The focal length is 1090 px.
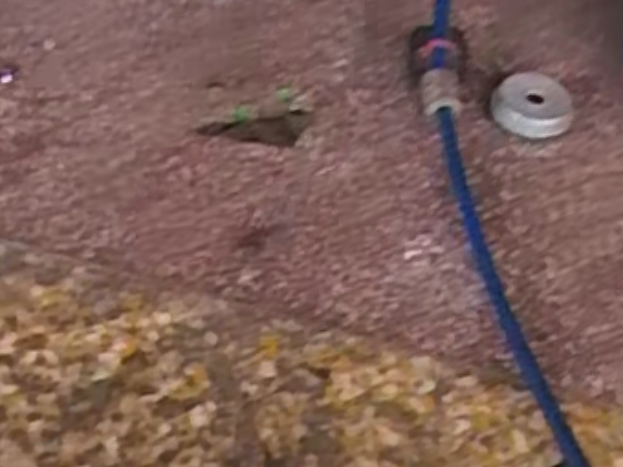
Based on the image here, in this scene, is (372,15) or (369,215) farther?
(372,15)

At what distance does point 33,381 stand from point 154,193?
0.590 feet

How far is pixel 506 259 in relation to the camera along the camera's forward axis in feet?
2.628

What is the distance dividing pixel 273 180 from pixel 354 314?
14.5cm

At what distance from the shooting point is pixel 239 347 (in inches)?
28.75

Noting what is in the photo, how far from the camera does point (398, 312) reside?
0.758m

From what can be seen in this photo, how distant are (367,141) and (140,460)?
13.41 inches

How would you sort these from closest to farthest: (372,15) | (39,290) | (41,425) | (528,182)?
1. (41,425)
2. (39,290)
3. (528,182)
4. (372,15)

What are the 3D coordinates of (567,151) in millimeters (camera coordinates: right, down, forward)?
(210, -68, 890)

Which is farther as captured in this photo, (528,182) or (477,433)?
(528,182)

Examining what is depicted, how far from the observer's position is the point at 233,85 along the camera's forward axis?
921 millimetres

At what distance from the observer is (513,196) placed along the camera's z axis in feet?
2.785

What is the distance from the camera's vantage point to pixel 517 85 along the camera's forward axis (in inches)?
36.30

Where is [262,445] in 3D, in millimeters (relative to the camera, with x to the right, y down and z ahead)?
(-30, 131, 681)

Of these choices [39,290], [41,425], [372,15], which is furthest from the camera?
[372,15]

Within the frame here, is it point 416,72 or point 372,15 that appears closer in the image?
point 416,72

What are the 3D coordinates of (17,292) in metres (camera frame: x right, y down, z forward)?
(-0.199, 0.039, 0.748)

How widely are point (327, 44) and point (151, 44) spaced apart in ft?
0.509

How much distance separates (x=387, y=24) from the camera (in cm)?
98.5

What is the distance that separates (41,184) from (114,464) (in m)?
0.242

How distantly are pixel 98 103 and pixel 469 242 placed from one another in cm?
32.1

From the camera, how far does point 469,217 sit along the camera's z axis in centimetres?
82.8

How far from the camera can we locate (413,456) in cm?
68.0
